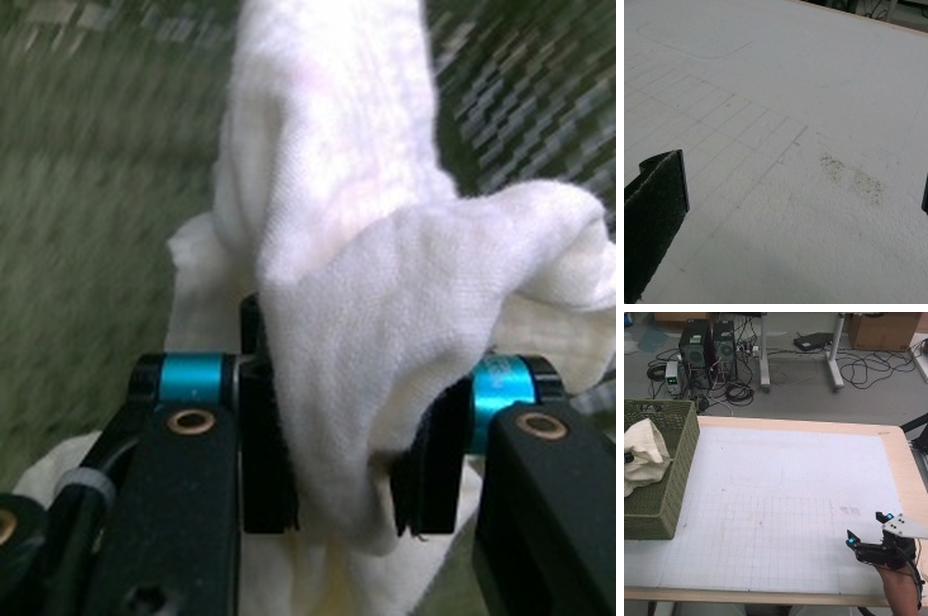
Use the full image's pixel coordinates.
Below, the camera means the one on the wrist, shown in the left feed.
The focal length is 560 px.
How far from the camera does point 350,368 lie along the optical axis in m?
0.08

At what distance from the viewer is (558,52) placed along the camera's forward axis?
0.745 feet

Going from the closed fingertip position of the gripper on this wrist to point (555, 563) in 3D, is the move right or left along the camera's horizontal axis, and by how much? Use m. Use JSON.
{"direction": "right", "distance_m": 0.022}

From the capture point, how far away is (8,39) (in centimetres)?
24.1

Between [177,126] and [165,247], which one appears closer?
[165,247]

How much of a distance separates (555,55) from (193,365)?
0.702 feet

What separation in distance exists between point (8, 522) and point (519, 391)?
0.07 metres

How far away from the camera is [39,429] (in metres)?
0.17

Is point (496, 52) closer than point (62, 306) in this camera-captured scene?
No

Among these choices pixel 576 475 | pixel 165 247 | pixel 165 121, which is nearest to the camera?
pixel 576 475

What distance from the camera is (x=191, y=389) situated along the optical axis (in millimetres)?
85

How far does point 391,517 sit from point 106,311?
5.52 inches

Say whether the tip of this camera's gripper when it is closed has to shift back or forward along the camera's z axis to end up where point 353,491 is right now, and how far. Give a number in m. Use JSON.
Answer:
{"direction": "back", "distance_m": 0.031}

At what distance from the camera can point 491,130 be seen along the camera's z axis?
26.5 cm

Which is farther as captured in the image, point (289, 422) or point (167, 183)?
point (167, 183)

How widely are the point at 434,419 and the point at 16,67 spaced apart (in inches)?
9.54

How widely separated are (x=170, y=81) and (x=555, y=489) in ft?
0.81

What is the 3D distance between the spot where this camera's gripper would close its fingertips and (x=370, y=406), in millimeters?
37

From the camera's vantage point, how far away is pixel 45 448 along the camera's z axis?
0.555 feet

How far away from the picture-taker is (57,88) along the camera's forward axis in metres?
0.24

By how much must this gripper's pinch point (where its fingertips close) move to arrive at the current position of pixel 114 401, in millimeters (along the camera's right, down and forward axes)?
(-68, 24, 68)

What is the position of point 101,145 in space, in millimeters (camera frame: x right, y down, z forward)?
(-87, -68, 228)

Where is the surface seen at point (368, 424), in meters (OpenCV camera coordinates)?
(0.008, 0.017, 0.080)

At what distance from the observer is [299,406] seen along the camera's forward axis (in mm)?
80

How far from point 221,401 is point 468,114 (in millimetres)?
243

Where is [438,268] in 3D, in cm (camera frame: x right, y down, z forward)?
(1.7, -0.5, 7.7)

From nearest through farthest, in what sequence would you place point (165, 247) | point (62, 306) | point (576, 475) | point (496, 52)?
point (576, 475), point (62, 306), point (165, 247), point (496, 52)
